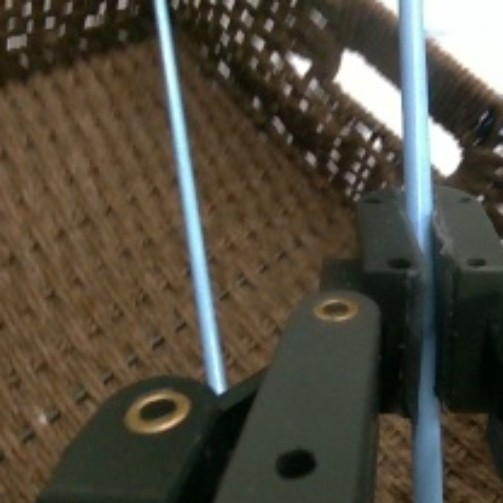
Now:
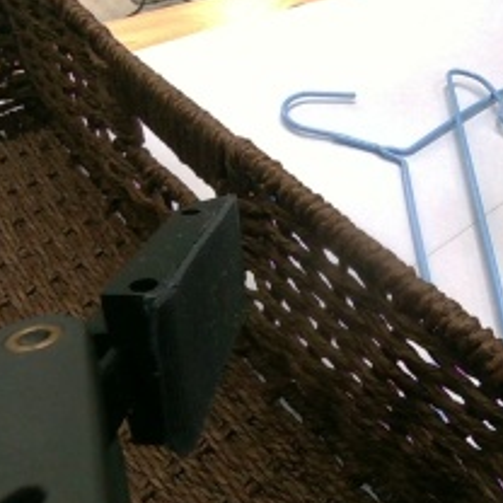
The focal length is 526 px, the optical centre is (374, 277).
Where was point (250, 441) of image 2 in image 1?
hidden
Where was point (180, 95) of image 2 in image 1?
[437, 48]
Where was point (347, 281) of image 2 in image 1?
out of view
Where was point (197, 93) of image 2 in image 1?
hidden
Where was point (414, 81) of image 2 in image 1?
[494, 21]
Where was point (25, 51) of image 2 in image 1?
out of view
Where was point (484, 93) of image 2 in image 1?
out of view
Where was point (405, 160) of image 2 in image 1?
out of view
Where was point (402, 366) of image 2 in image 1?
out of view
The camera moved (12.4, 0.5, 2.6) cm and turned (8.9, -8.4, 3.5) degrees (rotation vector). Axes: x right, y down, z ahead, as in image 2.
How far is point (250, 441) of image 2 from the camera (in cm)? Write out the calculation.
Match in image 1: hidden, so can't triangulate
Depth: about 21.9 cm
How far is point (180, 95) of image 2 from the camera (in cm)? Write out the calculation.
Match in image 1: (437, 48)
Lens distortion: small
With the camera's turn undone = (437, 48) rotated by (-8.9, 8.4, -3.5) degrees = (500, 130)
Parallax in x = 500 - 180 = 320 px
Pixels from centre = 500 - 374 = 126 px
Depth = (focal length * move right - pixels from centre * move ahead) / parallax = (526 * 12.4 - 126 * 2.6) / 320 = (6522.4 - 327.6) / 320 = 6194.8 / 320 = 19.4 cm
